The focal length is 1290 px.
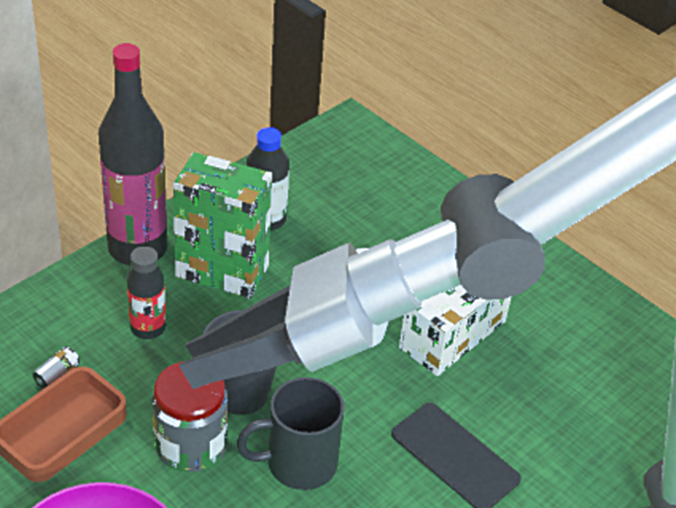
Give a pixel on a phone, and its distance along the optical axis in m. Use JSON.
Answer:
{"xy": [457, 457], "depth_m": 1.439}

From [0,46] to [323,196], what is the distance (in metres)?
0.835

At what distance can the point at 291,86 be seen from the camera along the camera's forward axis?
292.3 cm

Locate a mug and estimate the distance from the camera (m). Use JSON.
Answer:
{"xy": [298, 449], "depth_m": 1.355}

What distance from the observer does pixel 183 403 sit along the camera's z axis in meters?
1.347

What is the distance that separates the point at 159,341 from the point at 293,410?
213 mm

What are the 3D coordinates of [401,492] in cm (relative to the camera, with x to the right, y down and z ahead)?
(6.9, 26.1, 141.0)

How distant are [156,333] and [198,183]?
0.187m

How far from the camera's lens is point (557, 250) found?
169.9 centimetres

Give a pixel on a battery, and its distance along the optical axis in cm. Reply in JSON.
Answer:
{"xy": [56, 367], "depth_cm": 147.2}

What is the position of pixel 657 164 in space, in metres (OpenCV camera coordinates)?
(0.229, -0.064, 0.927)

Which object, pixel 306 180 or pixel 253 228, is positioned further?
pixel 306 180

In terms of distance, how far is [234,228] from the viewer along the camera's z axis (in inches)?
60.05

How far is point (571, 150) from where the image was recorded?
3.106 ft

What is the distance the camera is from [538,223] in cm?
95.3

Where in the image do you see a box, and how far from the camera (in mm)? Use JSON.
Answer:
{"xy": [449, 327], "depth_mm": 1480}

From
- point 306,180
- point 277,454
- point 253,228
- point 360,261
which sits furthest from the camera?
point 306,180

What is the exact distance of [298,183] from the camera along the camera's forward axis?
5.767ft

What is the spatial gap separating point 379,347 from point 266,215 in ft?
0.687

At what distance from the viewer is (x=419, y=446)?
4.745 feet
